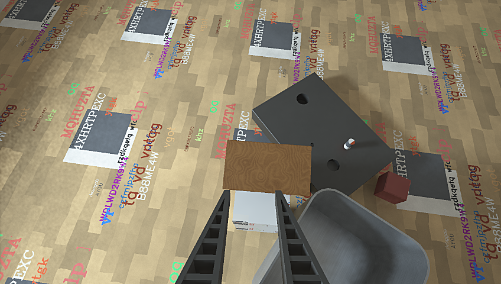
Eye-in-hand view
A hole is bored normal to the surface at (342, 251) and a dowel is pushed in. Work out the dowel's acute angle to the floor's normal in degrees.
approximately 0 degrees
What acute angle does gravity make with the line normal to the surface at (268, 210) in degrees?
approximately 0 degrees
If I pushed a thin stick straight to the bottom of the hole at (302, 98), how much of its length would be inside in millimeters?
approximately 20 mm
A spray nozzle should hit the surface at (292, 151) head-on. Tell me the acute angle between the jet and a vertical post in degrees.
approximately 13 degrees
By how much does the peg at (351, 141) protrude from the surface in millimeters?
approximately 19 mm
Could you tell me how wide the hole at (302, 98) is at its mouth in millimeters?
approximately 22 mm
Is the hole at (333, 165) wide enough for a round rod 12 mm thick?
yes
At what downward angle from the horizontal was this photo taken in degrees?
approximately 66 degrees
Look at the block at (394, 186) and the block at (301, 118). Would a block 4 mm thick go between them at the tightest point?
yes
